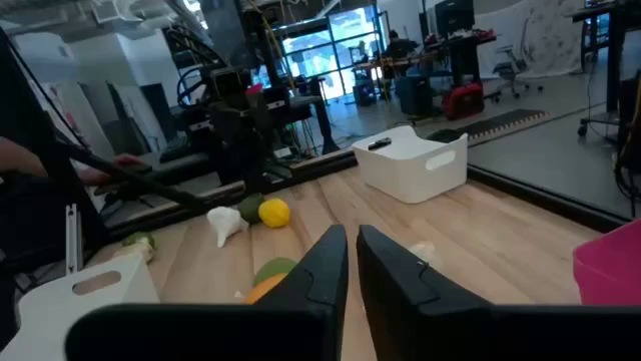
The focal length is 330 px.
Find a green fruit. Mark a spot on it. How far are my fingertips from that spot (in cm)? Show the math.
Where the fingertips would meet: pixel (355, 238), depth ≈ 10.9 cm
Green fruit: pixel (281, 265), depth ≈ 38.2 cm
Forward = object depth - fingertip depth = 38.2 - 10.9 = 27.3 cm
Right of the fingertips ≈ -6.0 cm
Down from the fingertips ≈ 7.8 cm
Distance = √(forward² + right² + down²) = √(27.3² + (-6.0)² + 7.8²) = 29.0 cm
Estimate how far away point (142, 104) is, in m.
4.33
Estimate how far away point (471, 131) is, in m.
3.59
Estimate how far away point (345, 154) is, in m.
0.82
